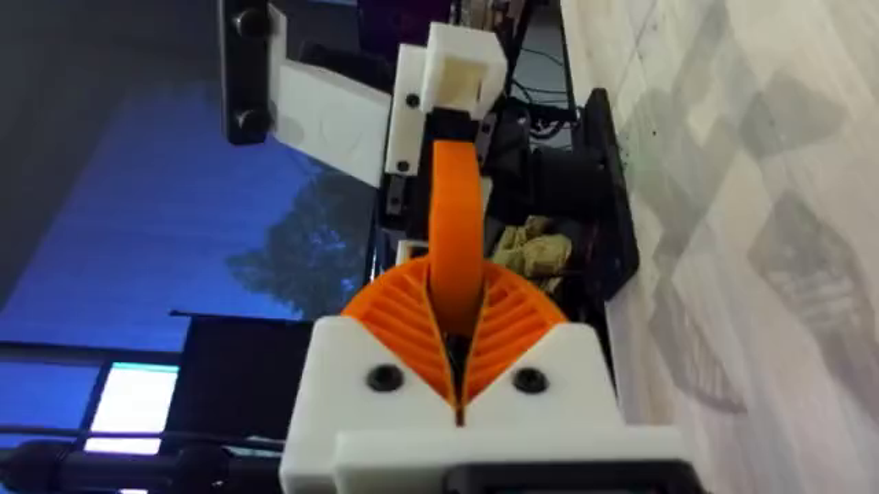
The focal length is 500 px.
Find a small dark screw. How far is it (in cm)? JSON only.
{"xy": [386, 375], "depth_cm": 14.0}
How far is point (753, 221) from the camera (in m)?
0.262
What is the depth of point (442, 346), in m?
0.159
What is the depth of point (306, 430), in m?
0.122
